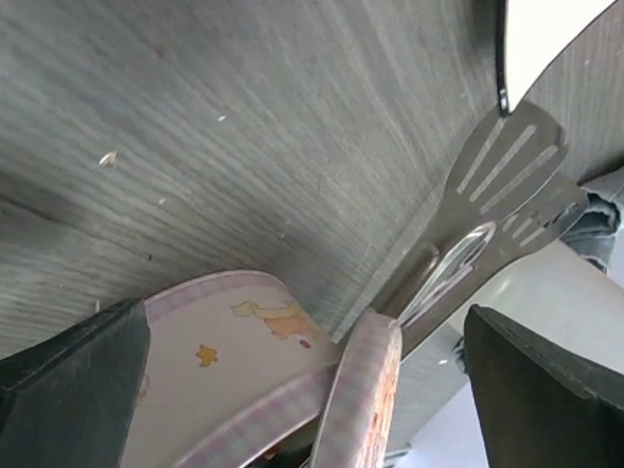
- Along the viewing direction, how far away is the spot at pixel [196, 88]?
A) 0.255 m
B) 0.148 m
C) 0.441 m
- B)
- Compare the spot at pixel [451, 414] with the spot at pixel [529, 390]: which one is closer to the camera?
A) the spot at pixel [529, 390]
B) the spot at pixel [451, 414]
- A)
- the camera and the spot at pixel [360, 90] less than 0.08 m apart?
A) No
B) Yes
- A)
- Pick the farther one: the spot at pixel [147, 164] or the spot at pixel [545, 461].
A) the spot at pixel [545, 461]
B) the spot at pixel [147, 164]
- B)
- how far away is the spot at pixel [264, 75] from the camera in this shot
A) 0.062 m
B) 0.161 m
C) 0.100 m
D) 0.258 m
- B)
